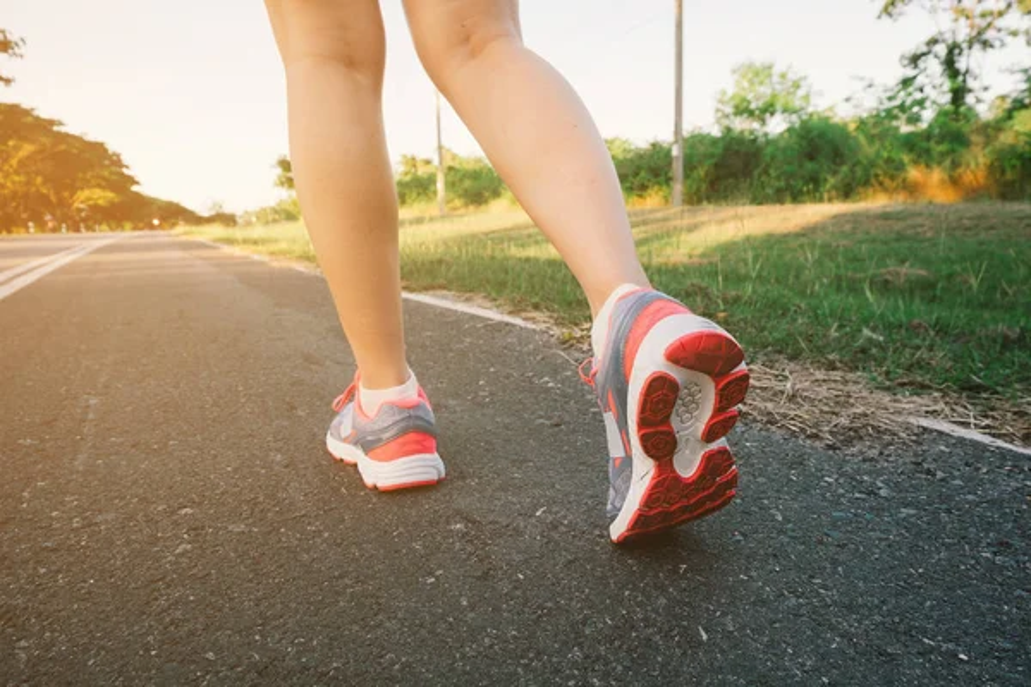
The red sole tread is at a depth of 70.2 centimetres.
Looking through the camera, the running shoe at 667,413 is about 69.6 centimetres away.
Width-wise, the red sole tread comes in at 8.9 centimetres.
